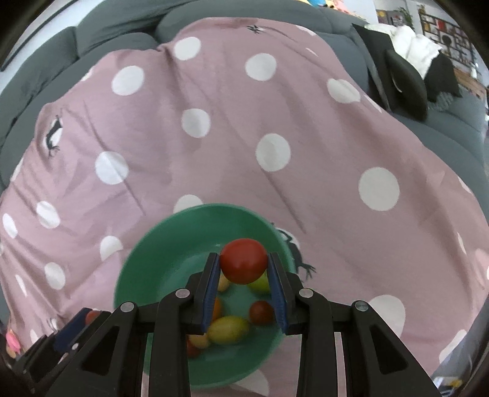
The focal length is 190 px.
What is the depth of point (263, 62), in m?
0.295
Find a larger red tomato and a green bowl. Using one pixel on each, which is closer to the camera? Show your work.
Larger red tomato: at (243, 259), depth ≈ 11.3 cm
Green bowl: at (174, 251), depth ≈ 25.2 cm
Comparison: 11.3 < 25.2
Answer: larger red tomato
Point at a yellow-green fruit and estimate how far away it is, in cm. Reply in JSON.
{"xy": [228, 330], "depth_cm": 16.1}
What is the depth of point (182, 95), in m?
0.333
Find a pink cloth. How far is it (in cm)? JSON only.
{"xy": [245, 112], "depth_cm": 33.0}
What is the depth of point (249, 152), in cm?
34.4
